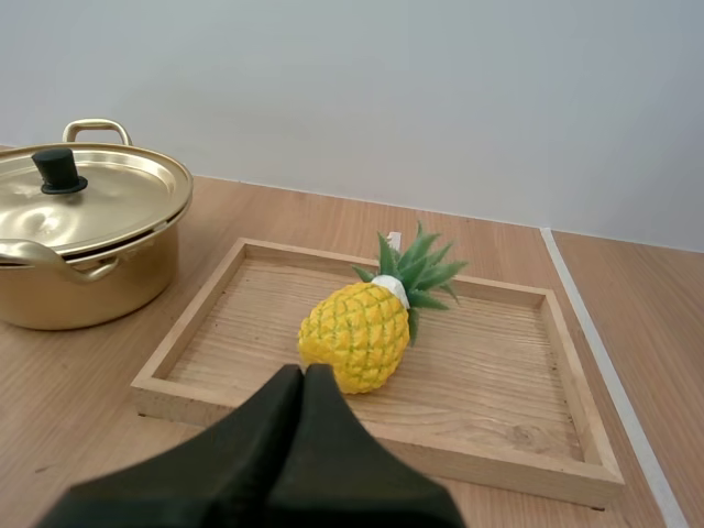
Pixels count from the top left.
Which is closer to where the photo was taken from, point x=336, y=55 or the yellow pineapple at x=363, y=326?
the yellow pineapple at x=363, y=326
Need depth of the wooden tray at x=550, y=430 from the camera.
roughly 249 millimeters
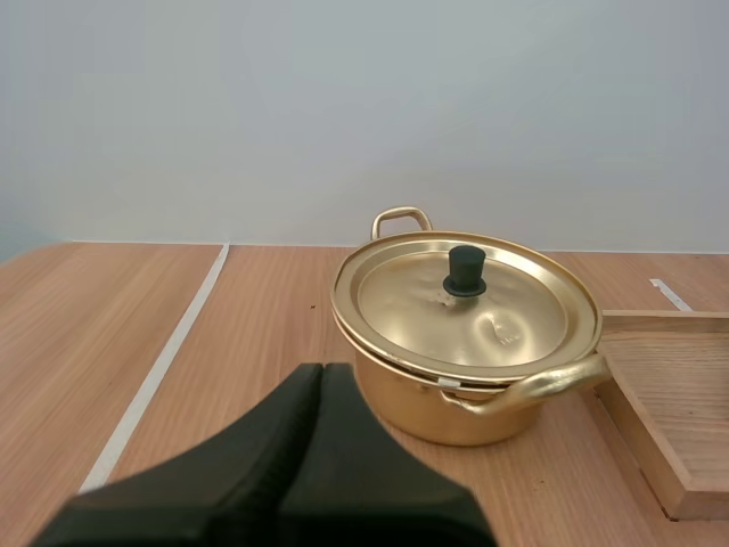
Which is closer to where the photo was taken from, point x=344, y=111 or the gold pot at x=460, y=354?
the gold pot at x=460, y=354
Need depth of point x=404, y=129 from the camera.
roughly 430 millimeters
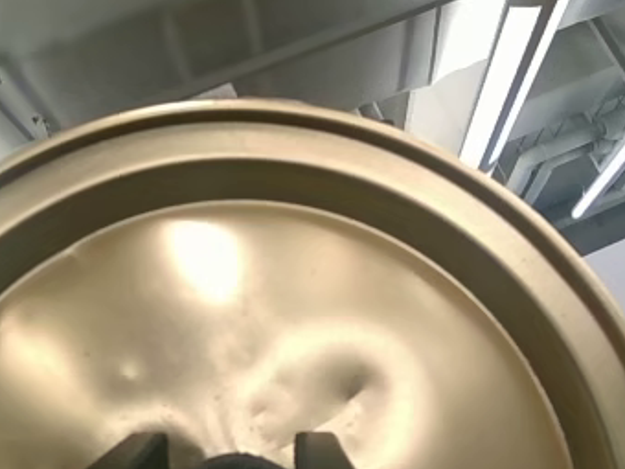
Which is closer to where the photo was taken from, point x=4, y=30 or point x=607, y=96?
point x=4, y=30
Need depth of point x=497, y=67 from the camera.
roughly 1772 millimeters
